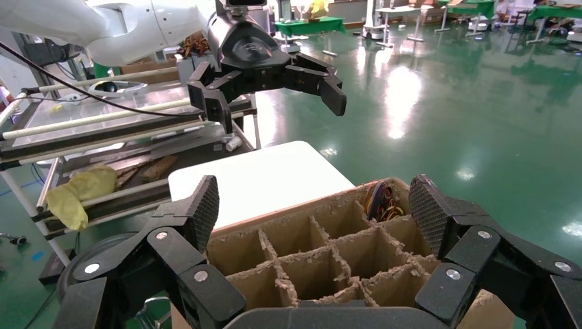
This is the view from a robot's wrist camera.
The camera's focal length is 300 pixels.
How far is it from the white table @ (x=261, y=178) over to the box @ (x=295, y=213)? around 1.9ft
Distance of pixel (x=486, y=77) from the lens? around 12.9ft
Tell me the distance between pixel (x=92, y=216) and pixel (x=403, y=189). around 4.4ft
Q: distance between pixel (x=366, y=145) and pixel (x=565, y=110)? around 7.3ft
